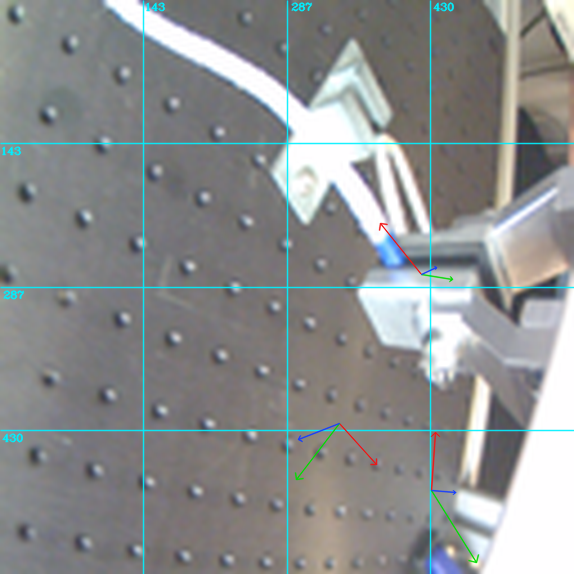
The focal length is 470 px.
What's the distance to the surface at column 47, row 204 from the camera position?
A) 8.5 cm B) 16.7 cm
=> B
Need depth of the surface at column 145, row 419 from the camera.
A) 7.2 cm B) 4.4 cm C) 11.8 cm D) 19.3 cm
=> D
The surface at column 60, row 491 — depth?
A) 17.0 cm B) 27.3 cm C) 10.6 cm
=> A
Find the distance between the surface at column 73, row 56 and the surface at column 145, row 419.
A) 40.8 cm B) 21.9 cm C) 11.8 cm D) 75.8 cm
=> C
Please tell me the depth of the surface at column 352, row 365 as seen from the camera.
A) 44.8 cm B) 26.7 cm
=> B
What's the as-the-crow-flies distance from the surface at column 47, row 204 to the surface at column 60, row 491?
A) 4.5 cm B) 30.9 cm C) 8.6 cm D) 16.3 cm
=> C
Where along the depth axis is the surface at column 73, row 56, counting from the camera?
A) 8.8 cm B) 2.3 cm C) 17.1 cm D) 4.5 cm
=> C
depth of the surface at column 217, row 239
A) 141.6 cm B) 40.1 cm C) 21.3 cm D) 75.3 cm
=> C
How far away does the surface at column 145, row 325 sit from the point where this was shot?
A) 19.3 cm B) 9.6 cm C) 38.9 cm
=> A
